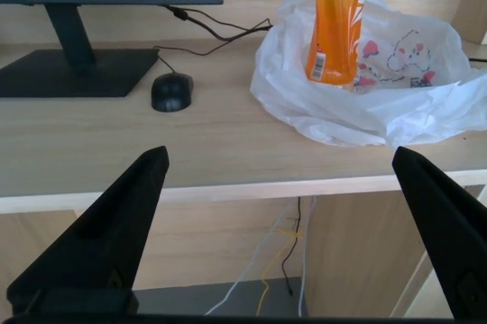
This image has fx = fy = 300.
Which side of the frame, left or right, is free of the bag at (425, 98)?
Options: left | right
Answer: left
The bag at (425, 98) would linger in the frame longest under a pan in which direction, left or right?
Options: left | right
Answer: right
